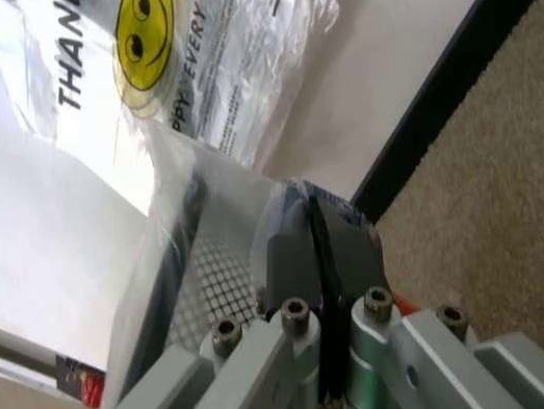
Question: If you measured from the camera, would the surface at (63,25) or the surface at (509,318) be closer?
A. the surface at (509,318)
B. the surface at (63,25)
Answer: A.

Question: What's the as-the-crow-flies distance from the surface at (333,40) to the surface at (63,25)?
A. 124 millimetres
B. 309 millimetres
C. 196 millimetres
Answer: B.

Question: Who's farther from the camera here, the surface at (299,167) or the surface at (98,41)?
A. the surface at (98,41)
B. the surface at (299,167)
Answer: B.

Question: Is the surface at (88,1) less than 250 millimetres away from where the picture was taken?
A. No
B. Yes
Answer: A.

Question: Given the surface at (262,400) and the surface at (333,40), return the one closer to the camera.
A. the surface at (333,40)
B. the surface at (262,400)
Answer: B.

Question: How far does the surface at (509,318) sit from the surface at (88,1)?
A. 711 millimetres
B. 317 millimetres
C. 211 millimetres
D. 474 millimetres
Answer: D.

